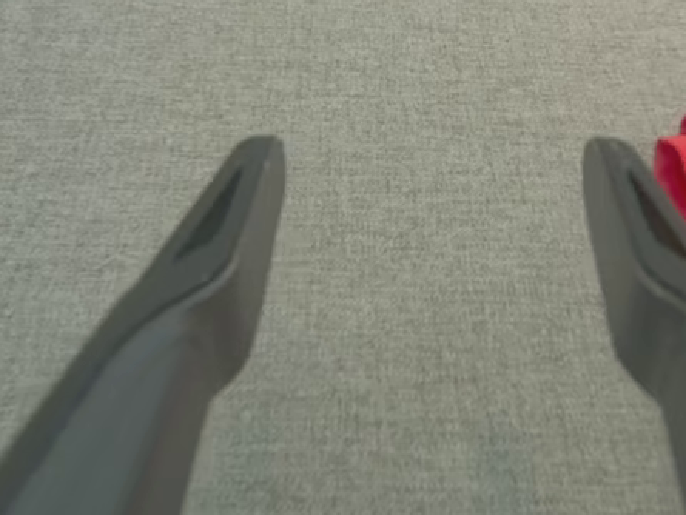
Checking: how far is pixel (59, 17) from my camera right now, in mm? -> 219 mm
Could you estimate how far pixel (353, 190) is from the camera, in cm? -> 18.4 cm
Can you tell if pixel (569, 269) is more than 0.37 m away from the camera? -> No
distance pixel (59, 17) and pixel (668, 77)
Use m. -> 0.180 m
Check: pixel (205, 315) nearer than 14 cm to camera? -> Yes
